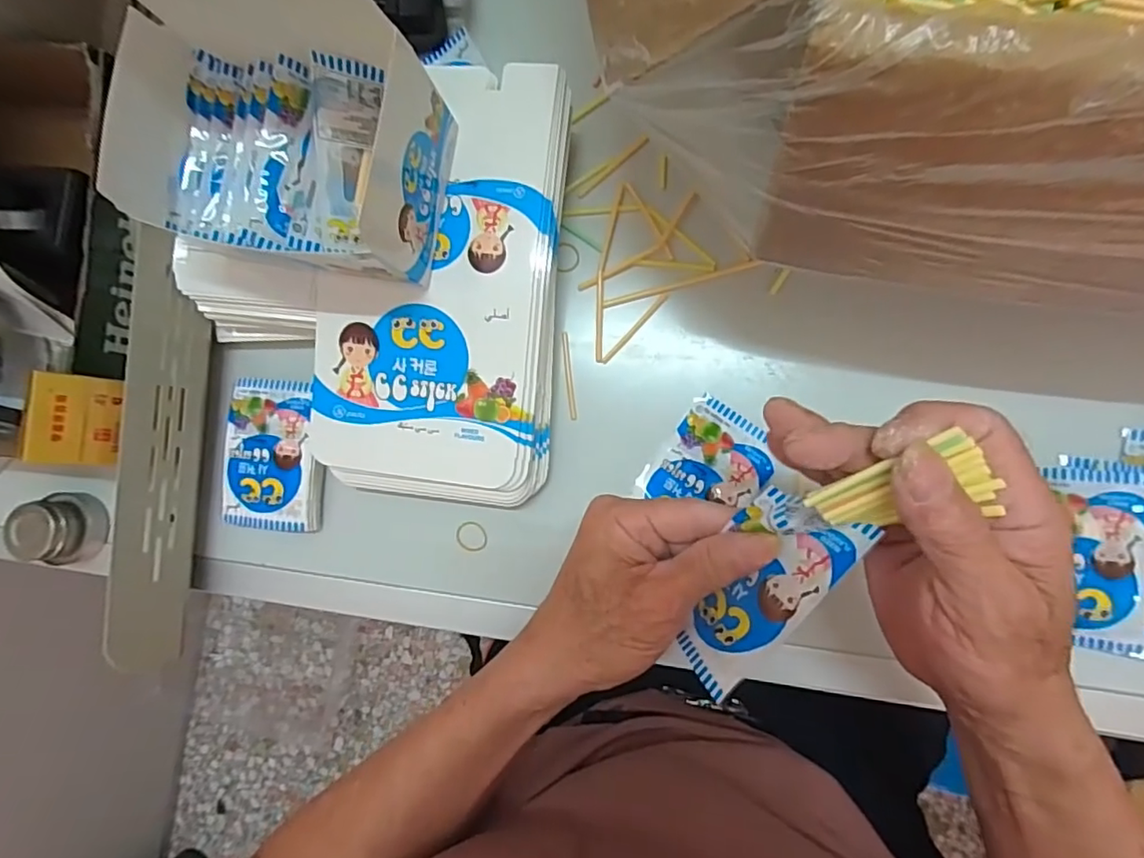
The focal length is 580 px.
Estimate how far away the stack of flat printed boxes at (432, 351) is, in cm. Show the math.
Edge pixels: (452, 64), (426, 497)
Real size: about 27.6 cm
Size in the image = sqrt((452 - 426)^2 + (497 - 64)^2) = 434 px
Depth = focal length * real size / size in the image = 580 * 27.6 / 434 = 36.9 cm
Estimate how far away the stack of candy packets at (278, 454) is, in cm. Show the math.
Edge pixels: (271, 378), (271, 530)
Real size: about 10.5 cm
Size in the image = 530 - 378 = 152 px
Depth = focal length * real size / size in the image = 580 * 10.5 / 152 = 40.1 cm
